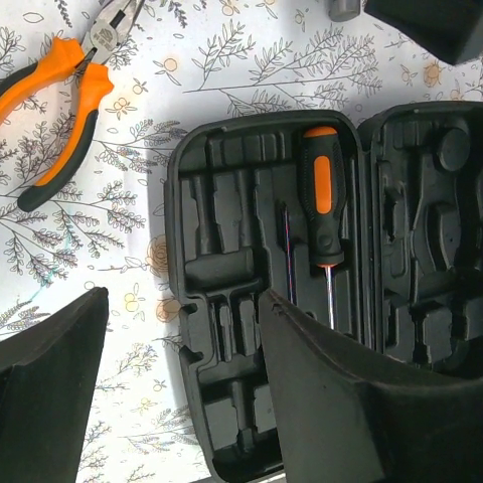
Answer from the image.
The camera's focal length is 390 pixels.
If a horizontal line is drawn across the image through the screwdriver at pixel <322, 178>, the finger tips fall below it.
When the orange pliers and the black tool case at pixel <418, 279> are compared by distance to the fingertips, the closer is the orange pliers.
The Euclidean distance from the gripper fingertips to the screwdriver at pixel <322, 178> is 16 centimeters.
